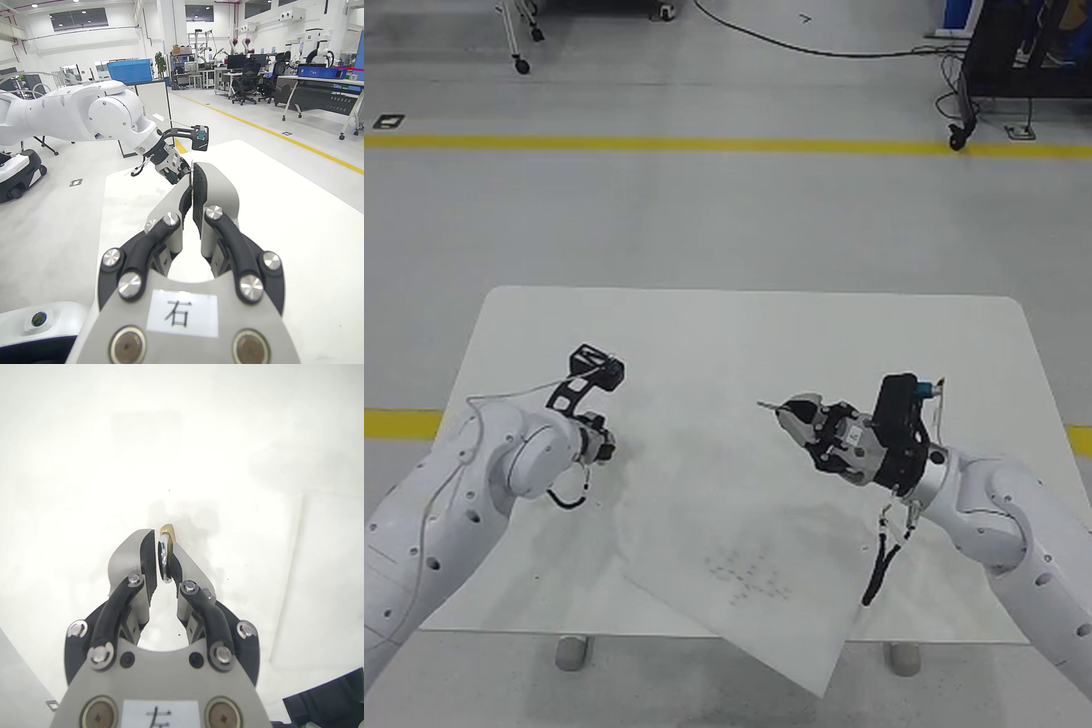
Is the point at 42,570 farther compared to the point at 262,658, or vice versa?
the point at 262,658

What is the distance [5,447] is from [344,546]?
376 mm

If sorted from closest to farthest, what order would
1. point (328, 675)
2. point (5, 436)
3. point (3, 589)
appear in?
point (5, 436) < point (3, 589) < point (328, 675)

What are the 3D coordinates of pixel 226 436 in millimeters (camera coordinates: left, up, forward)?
(-41, 100, 152)

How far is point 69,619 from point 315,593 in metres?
0.290

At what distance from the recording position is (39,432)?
14.6cm

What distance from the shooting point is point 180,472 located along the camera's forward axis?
0.519ft

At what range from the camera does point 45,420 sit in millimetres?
144

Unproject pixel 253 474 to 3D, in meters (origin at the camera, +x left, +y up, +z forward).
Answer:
(-0.067, 0.067, 0.159)

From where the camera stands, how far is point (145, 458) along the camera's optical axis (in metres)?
0.155

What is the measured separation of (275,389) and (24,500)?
0.903ft

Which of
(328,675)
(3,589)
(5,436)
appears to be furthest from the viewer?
(328,675)

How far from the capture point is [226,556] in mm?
176

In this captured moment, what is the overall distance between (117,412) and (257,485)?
0.493ft

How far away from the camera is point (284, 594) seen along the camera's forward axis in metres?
0.185

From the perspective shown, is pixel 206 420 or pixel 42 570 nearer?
pixel 206 420

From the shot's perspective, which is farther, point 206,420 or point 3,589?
point 3,589

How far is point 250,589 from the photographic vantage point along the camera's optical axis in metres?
0.184

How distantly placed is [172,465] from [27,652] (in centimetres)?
32.1

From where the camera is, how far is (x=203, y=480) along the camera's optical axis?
6.29 inches

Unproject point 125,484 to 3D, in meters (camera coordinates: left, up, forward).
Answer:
(0.056, 0.062, 0.159)

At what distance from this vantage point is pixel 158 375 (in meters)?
0.140
